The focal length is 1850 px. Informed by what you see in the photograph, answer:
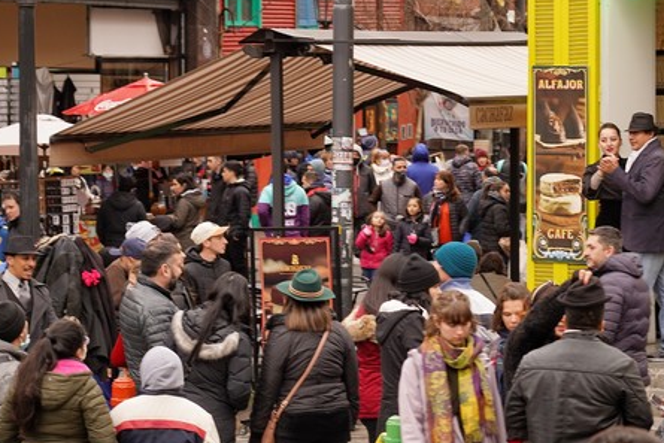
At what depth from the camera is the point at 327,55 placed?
16.5m

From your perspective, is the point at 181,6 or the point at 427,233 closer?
the point at 427,233

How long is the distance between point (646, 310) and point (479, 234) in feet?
31.6

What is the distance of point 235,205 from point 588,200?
759 cm

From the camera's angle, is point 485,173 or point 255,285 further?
point 485,173

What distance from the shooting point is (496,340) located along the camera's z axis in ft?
32.7

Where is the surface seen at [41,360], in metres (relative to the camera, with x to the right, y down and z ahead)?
(-1.36, 0.65, 8.74)

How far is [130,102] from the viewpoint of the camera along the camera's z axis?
17528 mm

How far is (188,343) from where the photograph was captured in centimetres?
1055

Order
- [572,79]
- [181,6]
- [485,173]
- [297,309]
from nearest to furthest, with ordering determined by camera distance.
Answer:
[297,309]
[572,79]
[485,173]
[181,6]

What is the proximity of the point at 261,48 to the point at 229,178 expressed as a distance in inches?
237

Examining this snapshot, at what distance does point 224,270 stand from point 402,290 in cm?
358

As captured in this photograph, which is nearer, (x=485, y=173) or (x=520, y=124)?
(x=520, y=124)

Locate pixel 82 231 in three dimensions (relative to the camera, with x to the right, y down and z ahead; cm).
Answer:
(-310, 13, 2317)

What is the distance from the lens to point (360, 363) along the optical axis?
11.1m

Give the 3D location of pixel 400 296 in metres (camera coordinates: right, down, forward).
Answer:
(0.38, 0.42, 10.36)

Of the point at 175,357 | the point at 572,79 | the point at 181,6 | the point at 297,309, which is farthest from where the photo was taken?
the point at 181,6

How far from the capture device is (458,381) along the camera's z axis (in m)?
9.08

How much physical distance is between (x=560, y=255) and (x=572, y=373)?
23.2 ft

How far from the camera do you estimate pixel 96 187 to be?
2758 centimetres

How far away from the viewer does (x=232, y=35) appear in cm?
3631

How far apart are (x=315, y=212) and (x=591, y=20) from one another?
647cm

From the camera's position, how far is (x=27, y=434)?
885 centimetres
